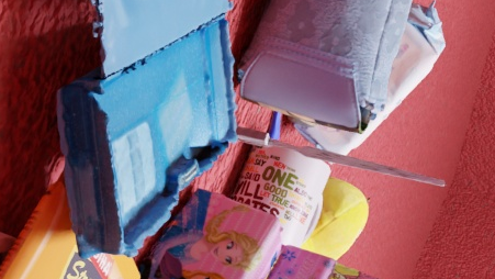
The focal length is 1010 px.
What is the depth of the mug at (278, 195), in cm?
92.0
